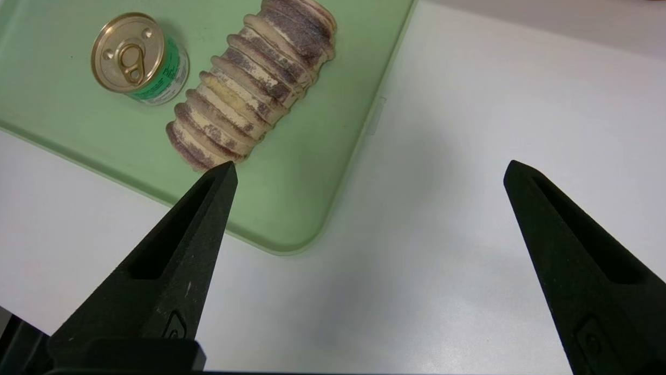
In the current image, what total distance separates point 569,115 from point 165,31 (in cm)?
33.6

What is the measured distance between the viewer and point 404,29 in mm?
272

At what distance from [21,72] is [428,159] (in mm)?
388

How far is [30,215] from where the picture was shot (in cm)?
31.8

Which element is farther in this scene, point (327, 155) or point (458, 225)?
point (327, 155)

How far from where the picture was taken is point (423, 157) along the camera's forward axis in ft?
0.846

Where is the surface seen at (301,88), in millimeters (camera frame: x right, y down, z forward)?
(-24, -74, 263)

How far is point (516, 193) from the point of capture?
0.360ft

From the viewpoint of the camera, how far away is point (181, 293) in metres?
0.075

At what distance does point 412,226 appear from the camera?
9.94 inches

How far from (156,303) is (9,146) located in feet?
1.264

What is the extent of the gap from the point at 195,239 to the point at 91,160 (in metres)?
0.295

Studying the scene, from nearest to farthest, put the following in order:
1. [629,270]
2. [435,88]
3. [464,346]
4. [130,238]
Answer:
[629,270] → [464,346] → [435,88] → [130,238]

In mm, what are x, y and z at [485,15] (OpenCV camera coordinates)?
(117, -131, 264)

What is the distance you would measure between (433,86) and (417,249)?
0.122 meters

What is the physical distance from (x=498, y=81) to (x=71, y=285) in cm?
38.3

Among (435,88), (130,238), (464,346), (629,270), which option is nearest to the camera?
(629,270)

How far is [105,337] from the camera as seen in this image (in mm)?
56

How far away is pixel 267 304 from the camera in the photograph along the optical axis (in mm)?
265

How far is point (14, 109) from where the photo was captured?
33.6 cm

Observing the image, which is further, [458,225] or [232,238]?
[232,238]

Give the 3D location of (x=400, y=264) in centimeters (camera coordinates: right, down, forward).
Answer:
(4.8, 5.5, 25.0)

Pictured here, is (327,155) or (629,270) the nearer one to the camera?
(629,270)
